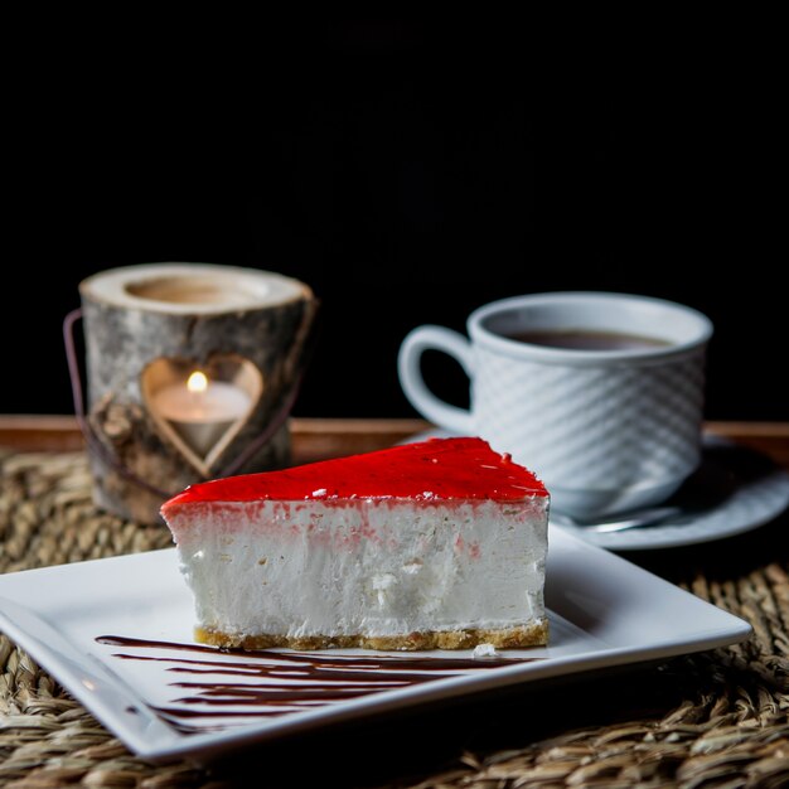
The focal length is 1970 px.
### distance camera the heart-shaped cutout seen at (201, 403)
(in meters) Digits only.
0.753

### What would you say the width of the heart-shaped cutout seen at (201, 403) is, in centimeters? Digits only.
4.5

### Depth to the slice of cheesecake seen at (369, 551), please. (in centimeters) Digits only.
61.6

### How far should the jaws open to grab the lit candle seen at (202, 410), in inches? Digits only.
1.5

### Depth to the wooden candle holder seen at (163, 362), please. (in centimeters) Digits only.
75.6

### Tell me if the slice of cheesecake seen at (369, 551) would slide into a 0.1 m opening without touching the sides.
yes

